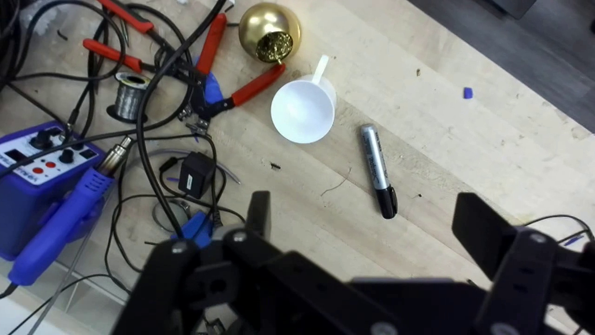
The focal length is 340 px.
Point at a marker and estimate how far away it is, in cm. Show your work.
Position in the image: (375, 162)
Opposite edges: (364, 124), (392, 218)
Apparent size = √((392 − 364)² + (218 − 124)²) = 98 px
Real size ≈ 14.0 cm
Depth = focal length × real size / apparent size = 340 × 14.0 / 98 = 48.6 cm
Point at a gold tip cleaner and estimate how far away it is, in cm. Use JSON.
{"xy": [270, 28], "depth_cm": 37.6}
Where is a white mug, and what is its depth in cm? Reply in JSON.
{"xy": [302, 112], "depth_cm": 38.8}
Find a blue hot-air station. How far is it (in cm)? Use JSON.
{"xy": [42, 177], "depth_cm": 45.1}
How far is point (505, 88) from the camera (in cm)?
41.3
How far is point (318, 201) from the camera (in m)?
0.519
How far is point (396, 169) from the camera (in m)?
0.476
